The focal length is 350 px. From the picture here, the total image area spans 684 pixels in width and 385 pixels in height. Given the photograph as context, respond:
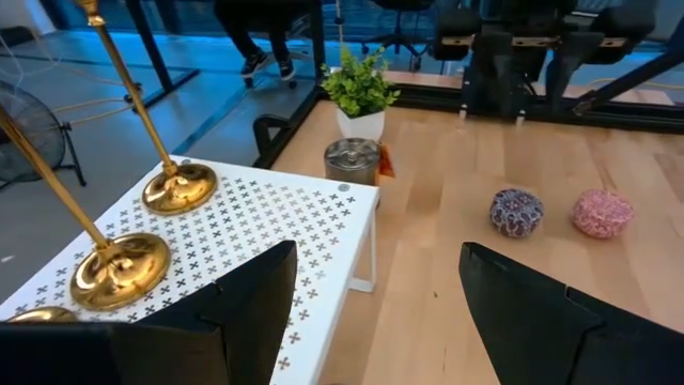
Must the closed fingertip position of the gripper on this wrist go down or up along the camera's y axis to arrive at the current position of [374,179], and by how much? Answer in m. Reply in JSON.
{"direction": "up", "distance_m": 0.043}

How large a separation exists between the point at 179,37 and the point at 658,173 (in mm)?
4554

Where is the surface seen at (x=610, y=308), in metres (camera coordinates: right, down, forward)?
(0.050, 0.021, 0.065)

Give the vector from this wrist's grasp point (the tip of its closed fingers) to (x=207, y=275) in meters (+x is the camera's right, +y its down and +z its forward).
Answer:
(-0.112, 0.040, 0.147)

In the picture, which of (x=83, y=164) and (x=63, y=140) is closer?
(x=63, y=140)

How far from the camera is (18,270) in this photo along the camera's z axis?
1601mm

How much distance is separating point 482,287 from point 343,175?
1.237ft

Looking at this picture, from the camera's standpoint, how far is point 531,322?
0.07 m

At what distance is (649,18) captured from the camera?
1.027ft

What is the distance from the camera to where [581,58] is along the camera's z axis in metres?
0.33

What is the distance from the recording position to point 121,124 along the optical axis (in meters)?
2.58

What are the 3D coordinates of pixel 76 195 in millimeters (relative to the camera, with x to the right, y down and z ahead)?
(-1543, -7, 1965)

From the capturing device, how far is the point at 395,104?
74.7cm

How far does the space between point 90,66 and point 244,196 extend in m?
4.24

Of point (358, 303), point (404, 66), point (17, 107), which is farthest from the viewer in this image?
point (404, 66)

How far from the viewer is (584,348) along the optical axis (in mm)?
58

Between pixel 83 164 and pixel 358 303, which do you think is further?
pixel 83 164

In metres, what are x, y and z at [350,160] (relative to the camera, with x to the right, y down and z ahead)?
(0.007, -0.048, 0.468)

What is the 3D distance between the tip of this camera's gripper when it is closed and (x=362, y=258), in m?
0.35

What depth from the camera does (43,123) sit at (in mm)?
1907

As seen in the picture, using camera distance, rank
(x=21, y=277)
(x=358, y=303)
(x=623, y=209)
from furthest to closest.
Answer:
(x=21, y=277)
(x=623, y=209)
(x=358, y=303)

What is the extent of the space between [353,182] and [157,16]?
14.297 feet

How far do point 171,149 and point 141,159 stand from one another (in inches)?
7.52

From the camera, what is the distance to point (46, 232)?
1.78m

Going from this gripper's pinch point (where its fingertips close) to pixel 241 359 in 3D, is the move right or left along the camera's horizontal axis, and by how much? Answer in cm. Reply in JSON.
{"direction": "left", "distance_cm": 3.0}

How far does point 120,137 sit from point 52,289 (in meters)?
2.62

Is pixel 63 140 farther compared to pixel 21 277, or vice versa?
pixel 63 140
